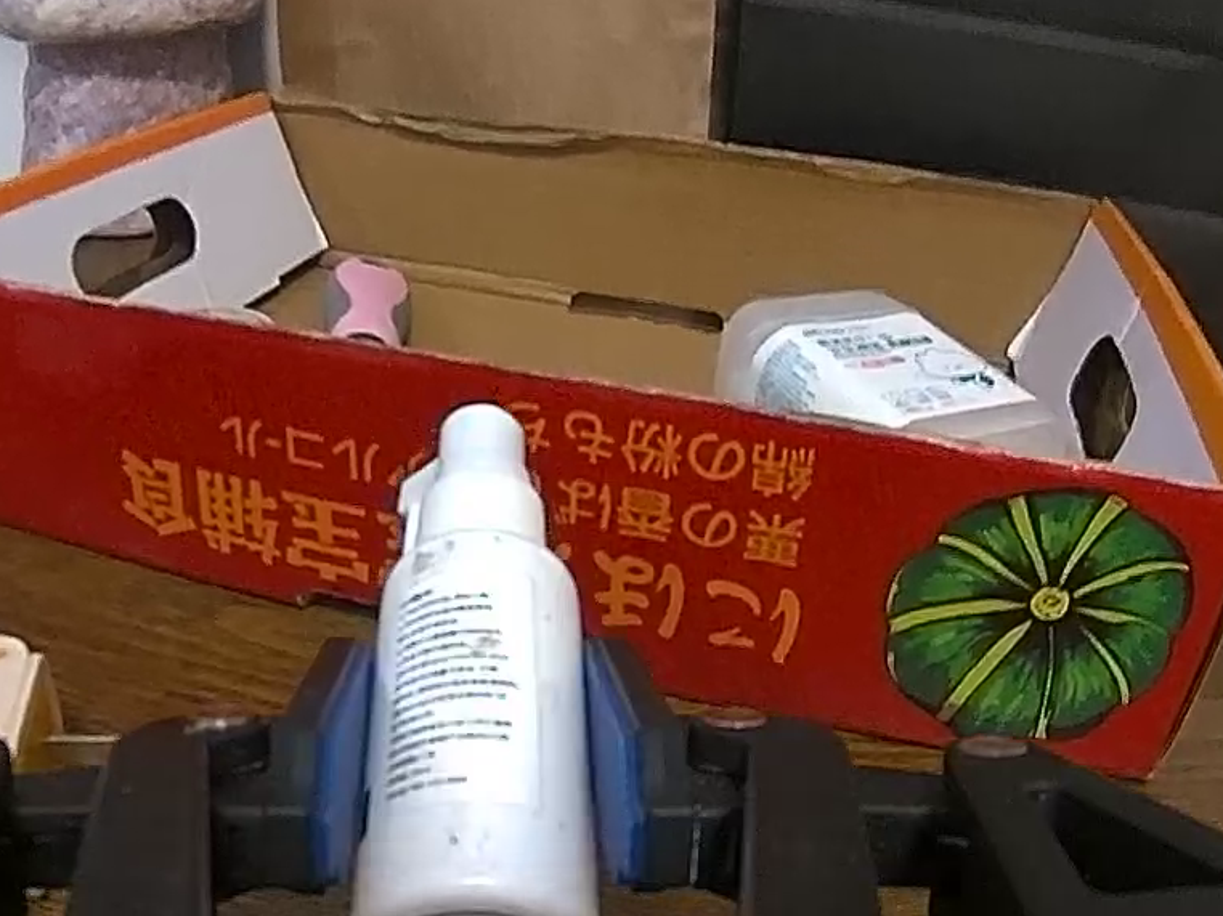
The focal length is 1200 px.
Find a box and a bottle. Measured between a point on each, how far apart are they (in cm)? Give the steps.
Box: pixel (76, 387), depth ≈ 25.6 cm
Bottle: pixel (477, 857), depth ≈ 10.6 cm
Difference across the image ≈ 9.9 cm
Depth difference = 25.6 − 10.6 = 15.0 cm
Distance = √(difference across the image² + depth difference²) = √(9.9² + 15.0²) = 18.0 cm
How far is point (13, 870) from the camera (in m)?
0.08
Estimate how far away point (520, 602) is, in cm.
13.9
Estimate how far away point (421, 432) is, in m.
0.23
